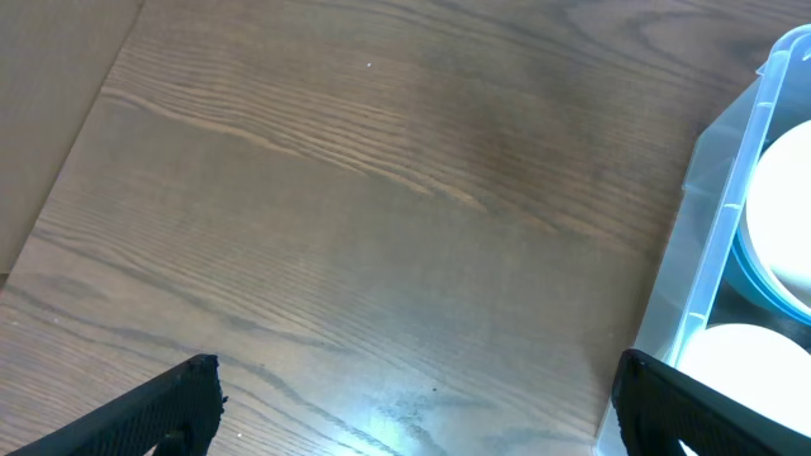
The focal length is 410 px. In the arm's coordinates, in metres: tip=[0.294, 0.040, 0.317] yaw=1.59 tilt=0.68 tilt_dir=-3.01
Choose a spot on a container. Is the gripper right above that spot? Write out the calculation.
Container: at (748, 126)
Spot straight below the gripper: (437, 333)
Offset right in the image ≈ 0.212 m
Offset up in the image ≈ 0.139 m
Image right, in the arm's axes = (cos(yaw), sin(yaw)) = (cos(1.59), sin(1.59)) = (-0.019, 1.000)
Image up, in the arm's axes = (-sin(yaw), cos(yaw)) = (-1.000, -0.019)
Move = offset right × image right + offset up × image up = 0.212 × (-0.019, 1.000) + 0.139 × (-1.000, -0.019) = (-0.143, 0.209) m
New position = tip + move = (0.294, 0.040) + (-0.143, 0.209) = (0.151, 0.249) m
Distance to move = √((-0.143)² + 0.209²) = 0.253 m
Lined up (within 0.02 m)? 0.253 ≥ 0.02, so no
